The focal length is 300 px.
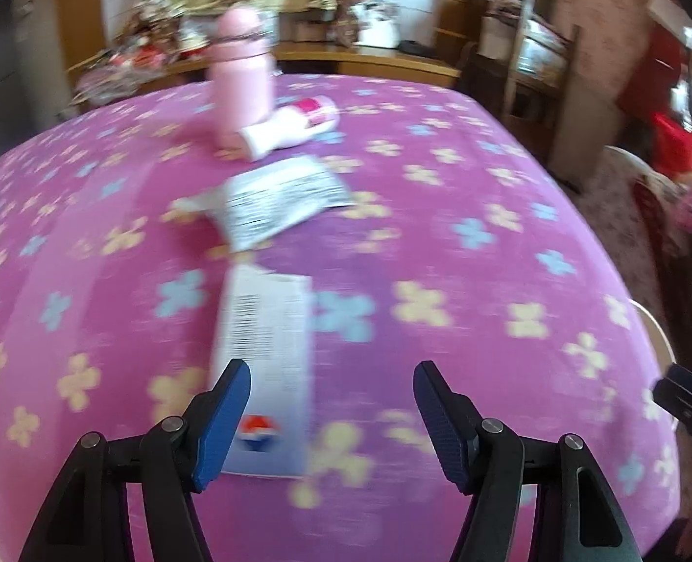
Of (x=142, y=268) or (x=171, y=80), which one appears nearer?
(x=142, y=268)

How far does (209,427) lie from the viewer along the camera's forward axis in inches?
2.80

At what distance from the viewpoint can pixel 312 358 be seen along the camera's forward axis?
16.7 cm

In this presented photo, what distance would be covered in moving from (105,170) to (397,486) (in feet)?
1.49

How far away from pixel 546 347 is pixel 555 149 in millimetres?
1584

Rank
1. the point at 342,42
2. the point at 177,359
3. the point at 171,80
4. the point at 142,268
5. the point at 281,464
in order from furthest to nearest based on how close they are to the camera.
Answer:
the point at 342,42 → the point at 171,80 → the point at 142,268 → the point at 177,359 → the point at 281,464

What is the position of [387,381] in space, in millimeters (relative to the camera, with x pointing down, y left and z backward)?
(56, -24, -163)

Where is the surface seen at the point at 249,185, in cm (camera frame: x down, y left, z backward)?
(-7.0, 6.9, -20.3)

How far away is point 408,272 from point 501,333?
8.1 centimetres

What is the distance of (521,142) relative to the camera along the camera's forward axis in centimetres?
114.2

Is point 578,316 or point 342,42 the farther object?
point 342,42

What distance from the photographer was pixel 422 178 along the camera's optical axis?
298 millimetres

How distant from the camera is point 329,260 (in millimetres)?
214

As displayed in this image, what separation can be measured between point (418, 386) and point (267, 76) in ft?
1.05

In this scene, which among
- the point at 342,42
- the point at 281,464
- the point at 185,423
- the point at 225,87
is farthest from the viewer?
the point at 342,42

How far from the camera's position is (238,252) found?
0.21 metres

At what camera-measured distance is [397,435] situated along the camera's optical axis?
0.14 metres

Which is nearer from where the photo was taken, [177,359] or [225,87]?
[177,359]

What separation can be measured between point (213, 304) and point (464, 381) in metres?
0.17

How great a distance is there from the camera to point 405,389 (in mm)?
160

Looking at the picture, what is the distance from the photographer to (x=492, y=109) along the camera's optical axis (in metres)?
1.11

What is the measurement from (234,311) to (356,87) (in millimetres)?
526

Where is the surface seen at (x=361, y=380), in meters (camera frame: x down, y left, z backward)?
(0.055, -0.009, -0.162)
